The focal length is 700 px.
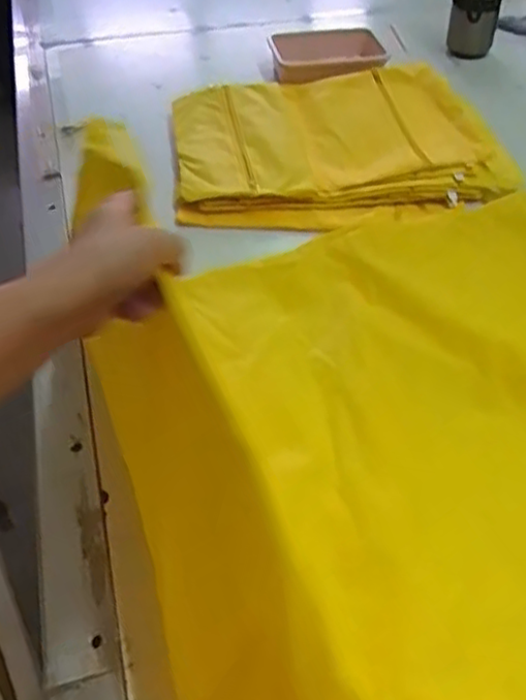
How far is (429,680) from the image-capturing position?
1.448ft

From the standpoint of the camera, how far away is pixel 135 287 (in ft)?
1.422

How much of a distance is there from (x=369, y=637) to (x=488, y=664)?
0.079m

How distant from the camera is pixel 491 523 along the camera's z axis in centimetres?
51.8

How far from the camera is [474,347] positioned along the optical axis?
0.651 meters

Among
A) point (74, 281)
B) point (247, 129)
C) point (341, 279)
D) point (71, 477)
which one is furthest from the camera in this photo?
point (247, 129)

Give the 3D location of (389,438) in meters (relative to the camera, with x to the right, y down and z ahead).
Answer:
(0.106, 0.074, 0.580)

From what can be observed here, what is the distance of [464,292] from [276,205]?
25.3 centimetres

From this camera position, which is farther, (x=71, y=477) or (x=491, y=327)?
(x=491, y=327)

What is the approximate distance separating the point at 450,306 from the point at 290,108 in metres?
0.456

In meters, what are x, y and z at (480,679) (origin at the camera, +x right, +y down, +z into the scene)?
(0.140, 0.214, 0.443)

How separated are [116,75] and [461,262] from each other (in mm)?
731

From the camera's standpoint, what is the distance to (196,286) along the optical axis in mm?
717

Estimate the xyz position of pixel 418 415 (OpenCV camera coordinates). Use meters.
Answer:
(0.133, 0.056, 0.593)

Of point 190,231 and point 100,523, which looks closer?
point 100,523

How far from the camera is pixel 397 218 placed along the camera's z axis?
81.1 centimetres

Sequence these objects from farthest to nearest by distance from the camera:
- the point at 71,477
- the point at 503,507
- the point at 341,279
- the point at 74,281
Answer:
the point at 341,279 > the point at 71,477 > the point at 503,507 > the point at 74,281

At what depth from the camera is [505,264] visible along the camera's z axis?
0.727 metres

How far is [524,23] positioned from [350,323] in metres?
0.922

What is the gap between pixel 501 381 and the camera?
0.618 metres

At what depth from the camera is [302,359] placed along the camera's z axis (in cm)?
66.1

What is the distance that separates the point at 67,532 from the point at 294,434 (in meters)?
0.199

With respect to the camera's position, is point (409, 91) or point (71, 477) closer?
point (71, 477)
